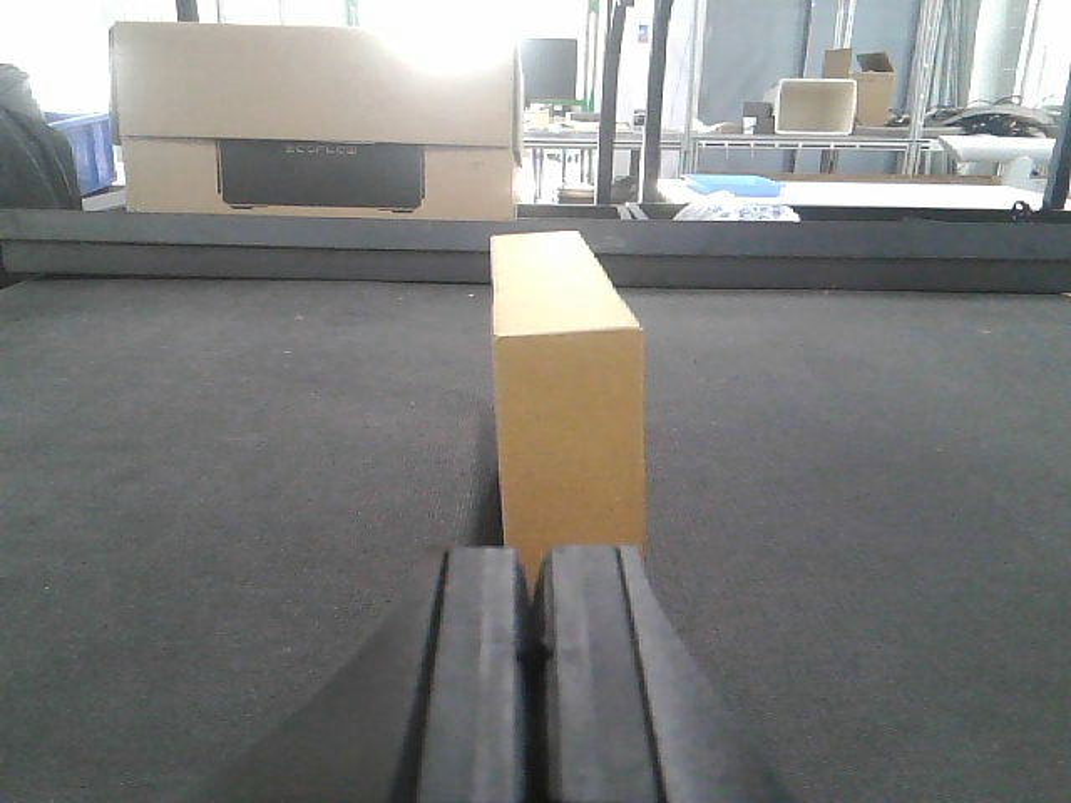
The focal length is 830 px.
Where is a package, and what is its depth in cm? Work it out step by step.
Location: (568, 393)
Endpoints: (496, 408), (645, 400)
Size in pixels = sqrt((645 - 496)**2 + (408 - 400)**2) = 149 px
Real size ~ 5.5 cm
Depth = focal length * real size / size in pixels = 830 * 5.5 / 149 = 30.6 cm
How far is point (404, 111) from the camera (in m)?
1.010
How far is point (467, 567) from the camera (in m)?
0.102
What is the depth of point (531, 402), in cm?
30.0
